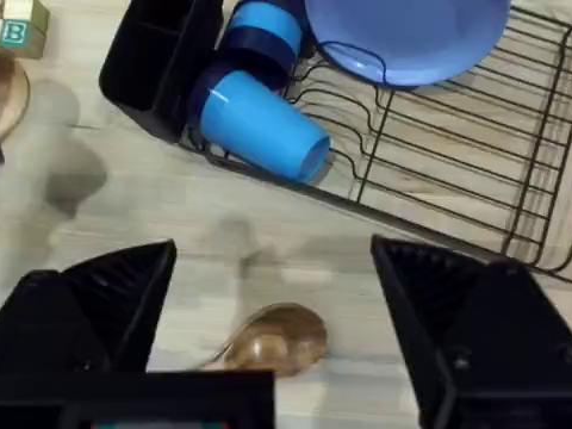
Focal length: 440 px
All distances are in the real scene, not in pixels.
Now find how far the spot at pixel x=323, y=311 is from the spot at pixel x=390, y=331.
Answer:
Around 7.1 centimetres, point to point.
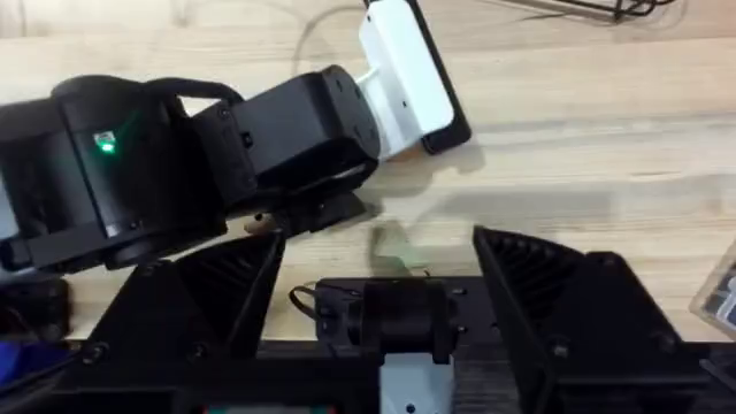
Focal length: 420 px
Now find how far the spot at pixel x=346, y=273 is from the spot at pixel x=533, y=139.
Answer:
Around 24.6 centimetres, point to point.
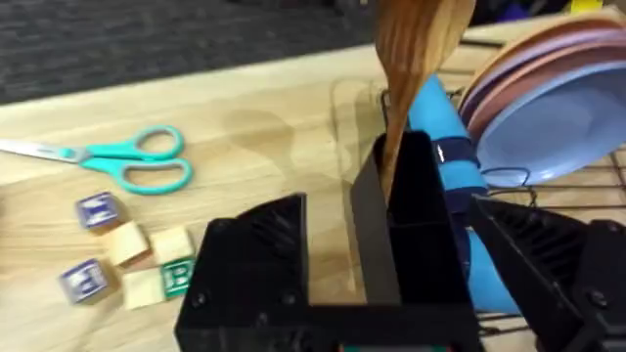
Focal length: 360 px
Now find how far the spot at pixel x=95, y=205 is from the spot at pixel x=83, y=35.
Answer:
Around 136.7 centimetres, point to point.
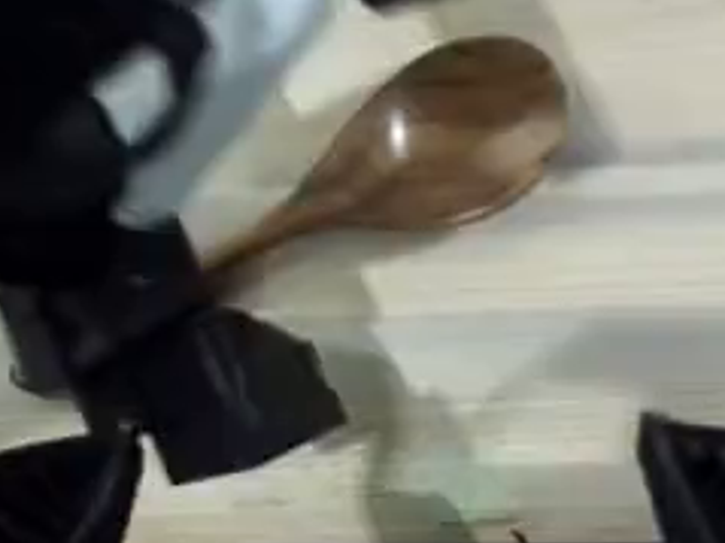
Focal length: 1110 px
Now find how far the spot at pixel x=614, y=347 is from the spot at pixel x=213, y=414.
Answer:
Around 19.6 centimetres, point to point.
